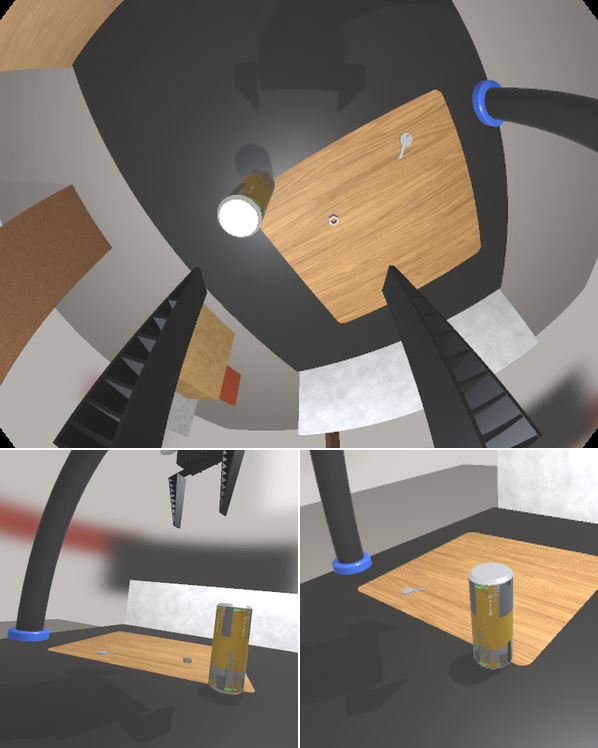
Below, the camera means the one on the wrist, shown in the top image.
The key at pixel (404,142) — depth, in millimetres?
323 millimetres
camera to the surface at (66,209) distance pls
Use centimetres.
94.7 centimetres
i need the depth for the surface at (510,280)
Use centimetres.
138.7 centimetres
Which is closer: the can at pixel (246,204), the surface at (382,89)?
the can at pixel (246,204)
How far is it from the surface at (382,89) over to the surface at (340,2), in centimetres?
16.4 centimetres
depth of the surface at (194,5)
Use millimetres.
216 millimetres
